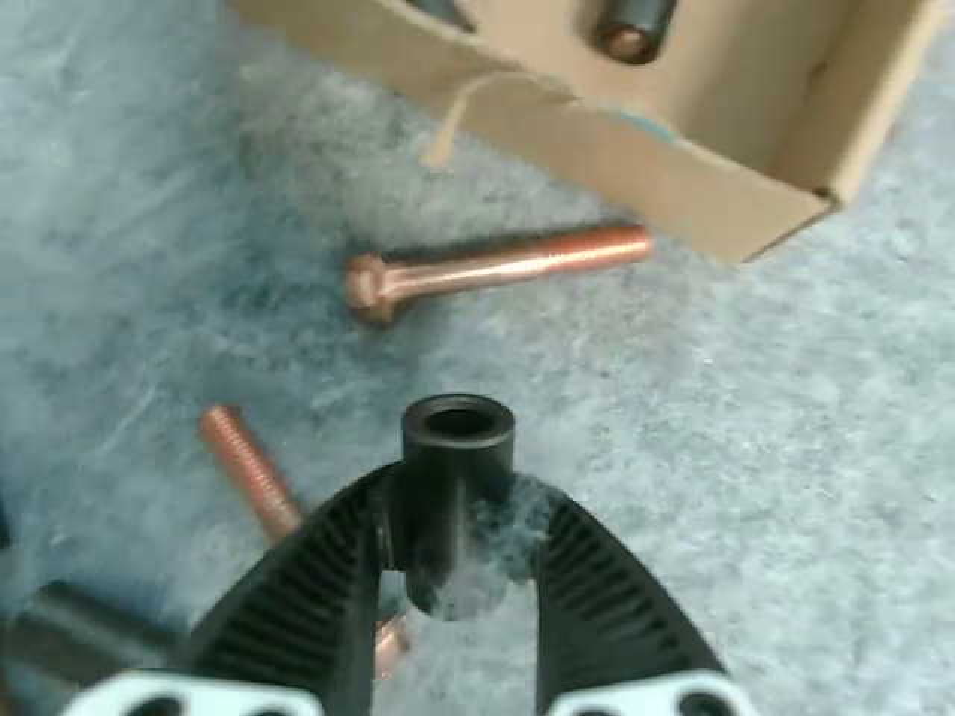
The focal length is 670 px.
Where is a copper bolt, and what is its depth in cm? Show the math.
Pixel: (379, 284)
Edges: (347, 292), (645, 257)
Size in the image = sqrt((645 - 347)^2 + (292 - 257)^2) = 300 px
Actual size: about 7.5 cm
Depth = focal length * actual size / size in the image = 670 * 7.5 / 300 = 16.8 cm
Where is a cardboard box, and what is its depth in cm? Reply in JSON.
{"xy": [748, 133], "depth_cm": 17.4}
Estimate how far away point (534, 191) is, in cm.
17.5
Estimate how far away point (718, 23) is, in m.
0.18
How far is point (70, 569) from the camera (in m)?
0.16
